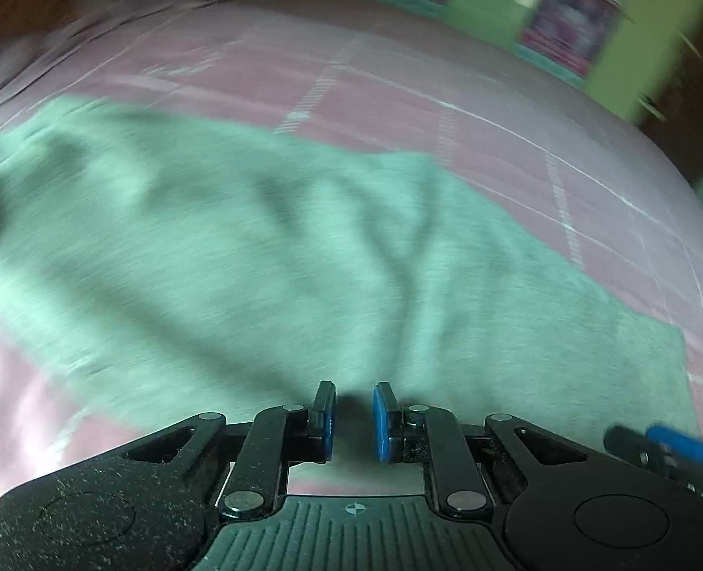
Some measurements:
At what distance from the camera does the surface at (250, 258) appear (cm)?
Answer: 21.0 cm
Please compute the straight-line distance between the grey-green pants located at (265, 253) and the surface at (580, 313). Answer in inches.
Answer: 9.7 in
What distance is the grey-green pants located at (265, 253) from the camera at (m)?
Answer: 0.215 m
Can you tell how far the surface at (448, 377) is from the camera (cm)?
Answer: 20.3 cm
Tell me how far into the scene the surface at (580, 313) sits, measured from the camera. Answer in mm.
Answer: 267 mm
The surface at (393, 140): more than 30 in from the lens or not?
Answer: No
